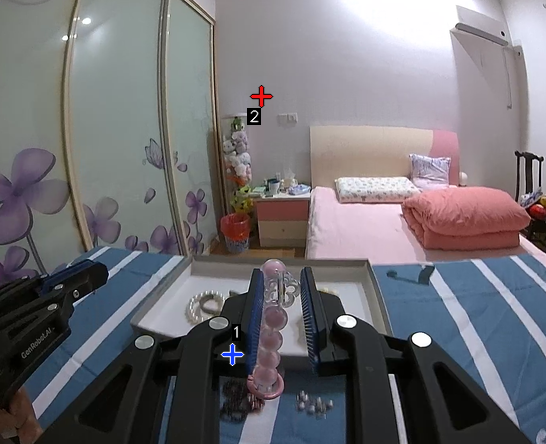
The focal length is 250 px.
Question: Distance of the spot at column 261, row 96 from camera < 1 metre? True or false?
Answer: False

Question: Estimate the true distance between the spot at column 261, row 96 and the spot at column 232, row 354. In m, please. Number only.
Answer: 2.363

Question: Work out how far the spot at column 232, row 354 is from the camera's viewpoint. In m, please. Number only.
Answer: 0.069

